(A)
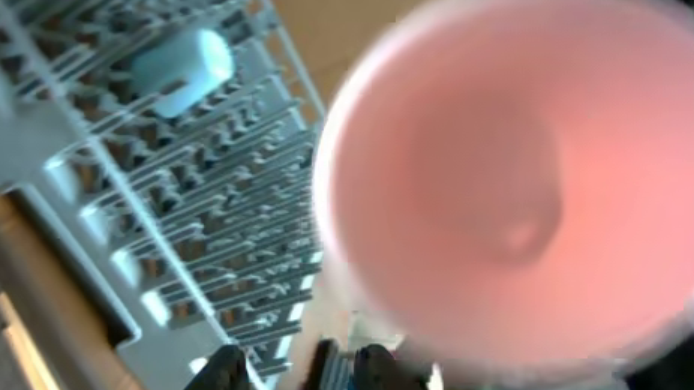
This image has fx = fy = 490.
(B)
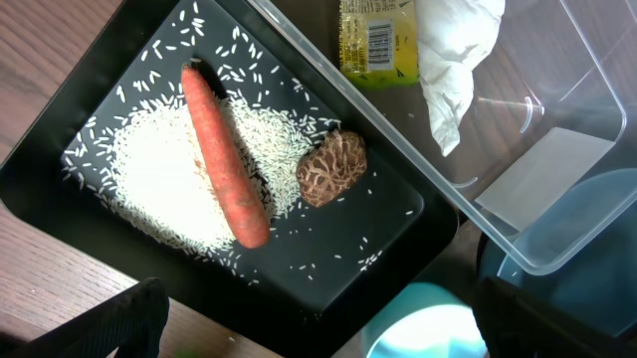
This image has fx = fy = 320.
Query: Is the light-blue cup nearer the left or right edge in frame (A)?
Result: left
